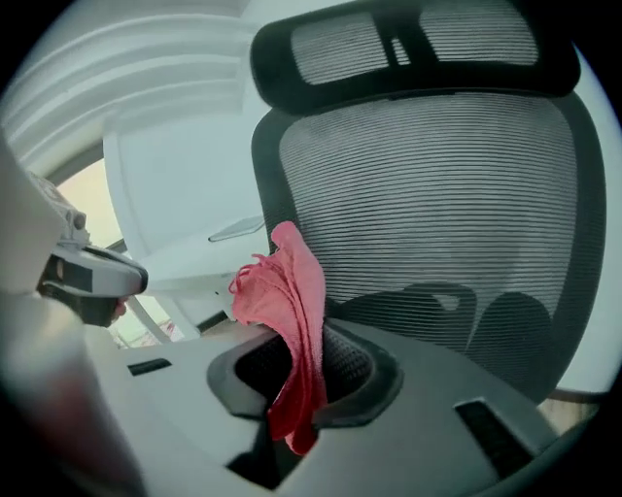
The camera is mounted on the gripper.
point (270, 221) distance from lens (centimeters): 20.7
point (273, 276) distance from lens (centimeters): 10.4
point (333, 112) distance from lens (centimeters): 15.3
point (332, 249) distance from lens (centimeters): 18.2
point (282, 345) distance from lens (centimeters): 7.8
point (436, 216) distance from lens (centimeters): 11.9
